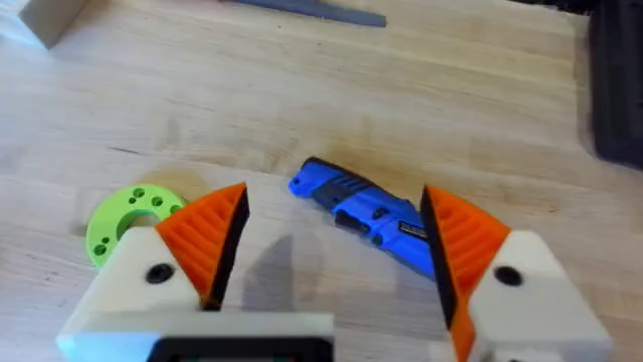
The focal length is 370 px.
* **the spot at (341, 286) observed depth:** 36 centimeters
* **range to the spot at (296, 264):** 36 centimeters
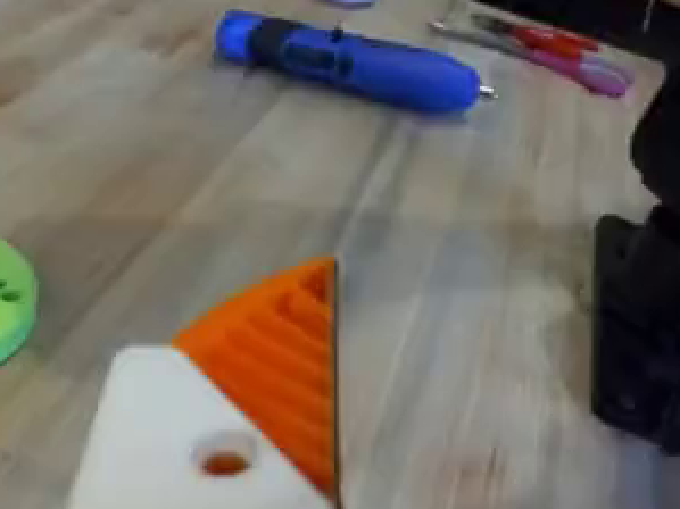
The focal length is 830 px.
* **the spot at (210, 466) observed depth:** 11 centimeters
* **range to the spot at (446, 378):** 42 centimeters
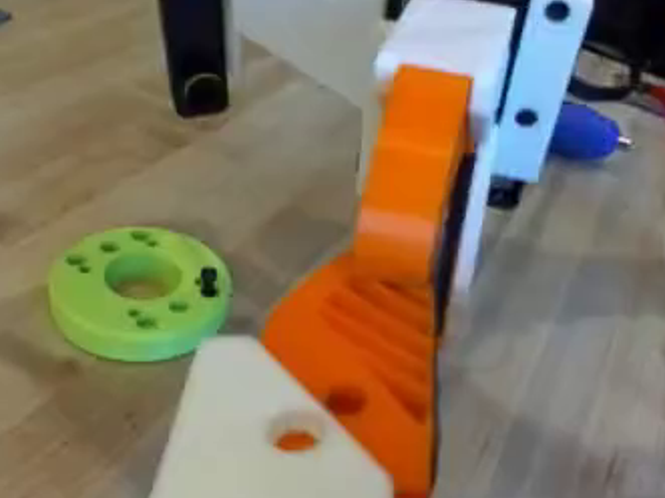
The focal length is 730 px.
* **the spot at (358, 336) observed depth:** 13 centimeters
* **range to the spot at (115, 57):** 63 centimeters
